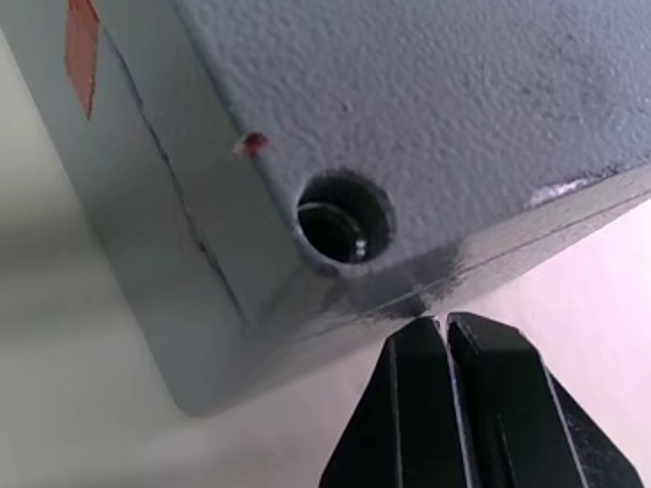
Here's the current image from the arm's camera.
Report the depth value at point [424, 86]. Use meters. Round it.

0.06 m

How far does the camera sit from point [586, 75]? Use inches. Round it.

3 in

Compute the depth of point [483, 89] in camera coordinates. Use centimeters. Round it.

7 cm

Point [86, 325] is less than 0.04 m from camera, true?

No

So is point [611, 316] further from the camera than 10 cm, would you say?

Yes

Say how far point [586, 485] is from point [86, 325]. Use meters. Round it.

0.07 m

